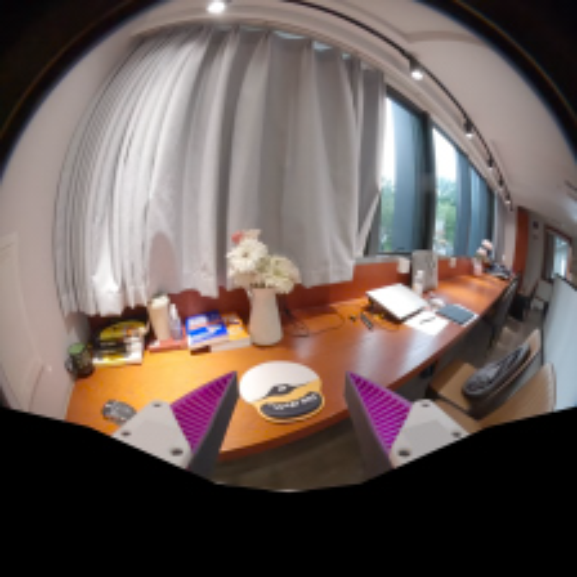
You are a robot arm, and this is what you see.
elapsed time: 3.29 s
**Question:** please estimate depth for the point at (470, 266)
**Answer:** 204.4 cm

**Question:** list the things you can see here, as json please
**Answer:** ["wooden desk", "curtains", "windows", "white vase", "flowers", "books", "bottles", "black cable", "papers", "chairs", "black bag-like item", "ceiling lights", "gripper jaws"]

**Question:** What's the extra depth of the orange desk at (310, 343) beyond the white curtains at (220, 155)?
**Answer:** 18.5 cm

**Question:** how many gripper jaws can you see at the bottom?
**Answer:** two jaws

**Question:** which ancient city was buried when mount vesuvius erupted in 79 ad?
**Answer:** pompeii was buried by that eruption, along with nearby towns like herculaneum.

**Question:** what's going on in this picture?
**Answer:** a two-jawed gripper is held in front of a long wooden desk by a curtained window, with a vase of flowers, books and other bits on the desk and chairs off to the right.

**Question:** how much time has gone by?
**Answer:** 3.29 s have gone by.

